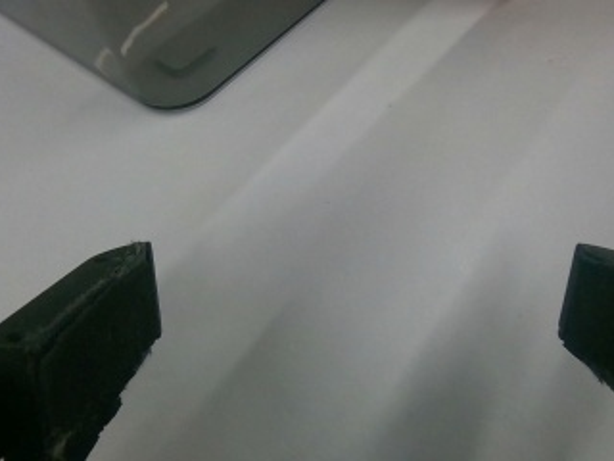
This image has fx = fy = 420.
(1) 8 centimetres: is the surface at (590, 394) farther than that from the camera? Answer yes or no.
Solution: yes
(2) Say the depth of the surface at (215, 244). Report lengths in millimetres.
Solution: 142 millimetres
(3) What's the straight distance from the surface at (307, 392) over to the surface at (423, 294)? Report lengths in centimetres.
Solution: 4.5 centimetres
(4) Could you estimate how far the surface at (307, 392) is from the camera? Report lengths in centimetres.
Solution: 11.7 centimetres
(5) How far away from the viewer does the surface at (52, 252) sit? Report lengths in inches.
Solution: 5.7 inches
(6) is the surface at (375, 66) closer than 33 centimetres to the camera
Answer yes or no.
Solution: yes
